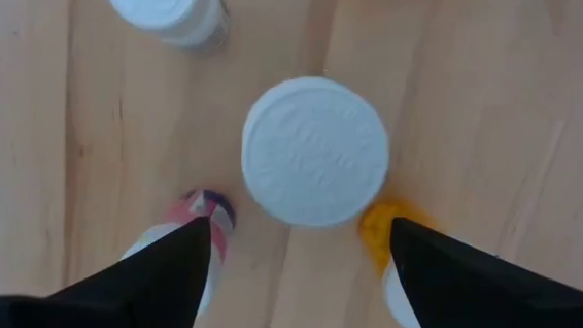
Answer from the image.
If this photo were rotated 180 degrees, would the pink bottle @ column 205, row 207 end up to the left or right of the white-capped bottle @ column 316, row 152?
Right.
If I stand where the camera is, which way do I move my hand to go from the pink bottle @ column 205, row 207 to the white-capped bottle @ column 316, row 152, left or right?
Right.
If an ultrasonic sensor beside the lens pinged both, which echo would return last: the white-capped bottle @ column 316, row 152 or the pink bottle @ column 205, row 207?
The pink bottle.
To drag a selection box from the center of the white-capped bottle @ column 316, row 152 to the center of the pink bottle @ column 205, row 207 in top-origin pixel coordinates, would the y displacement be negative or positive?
Positive.
